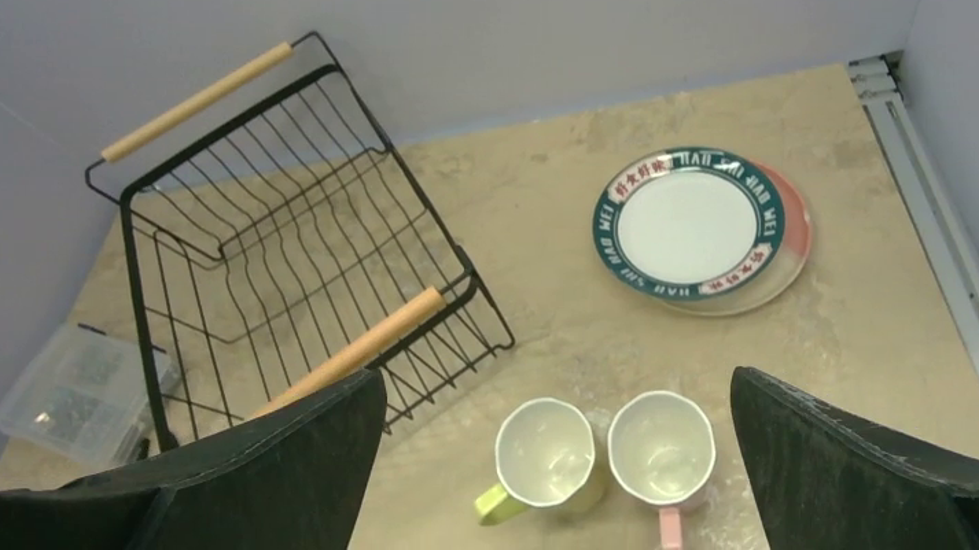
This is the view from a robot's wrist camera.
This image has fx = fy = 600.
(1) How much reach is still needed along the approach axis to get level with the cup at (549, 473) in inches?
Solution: about 6.0 inches
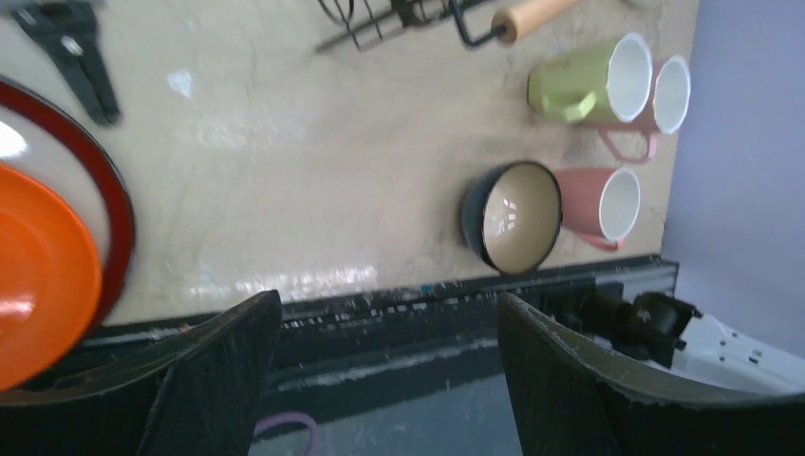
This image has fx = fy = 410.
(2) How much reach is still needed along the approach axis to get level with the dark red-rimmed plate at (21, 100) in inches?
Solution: about 5.4 inches
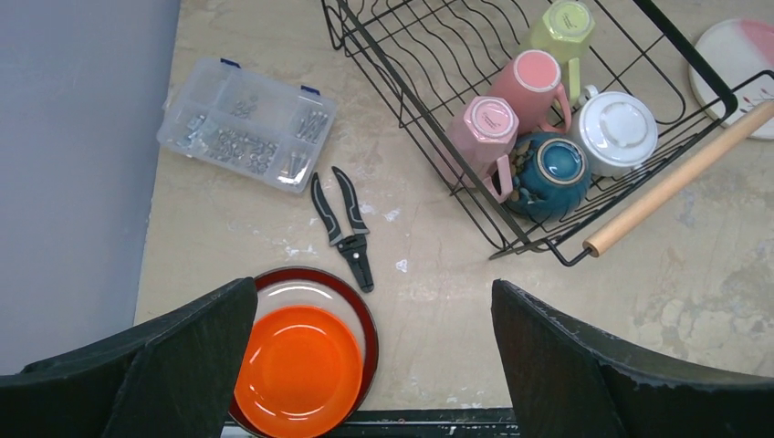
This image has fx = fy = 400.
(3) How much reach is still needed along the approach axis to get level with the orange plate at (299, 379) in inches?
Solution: about 3.6 inches
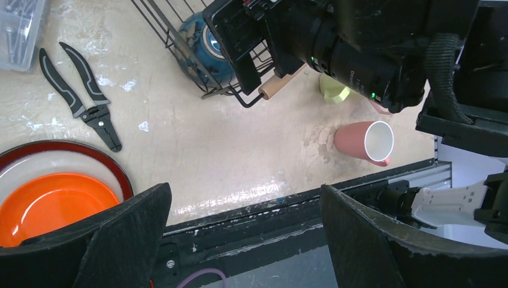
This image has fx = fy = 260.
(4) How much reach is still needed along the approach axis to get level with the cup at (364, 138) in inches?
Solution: about 10.4 inches
